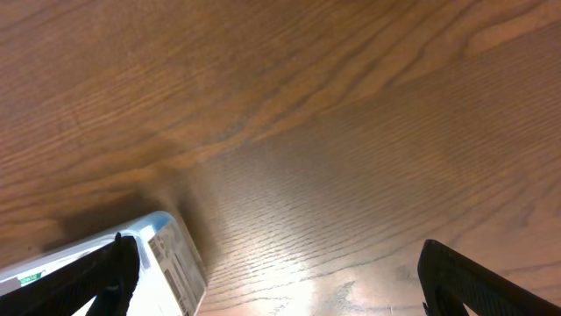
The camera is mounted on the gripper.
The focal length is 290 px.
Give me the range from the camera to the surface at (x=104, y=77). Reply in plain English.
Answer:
30.0 cm, roughly.
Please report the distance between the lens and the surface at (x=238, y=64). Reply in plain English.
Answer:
About 28.5 cm from the camera.
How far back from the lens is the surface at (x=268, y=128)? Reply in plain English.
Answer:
29.2 cm, roughly.
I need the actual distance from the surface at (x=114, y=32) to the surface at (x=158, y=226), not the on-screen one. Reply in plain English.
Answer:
Best guess: 20.3 cm.
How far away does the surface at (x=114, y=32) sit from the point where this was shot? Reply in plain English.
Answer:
About 29.1 cm.
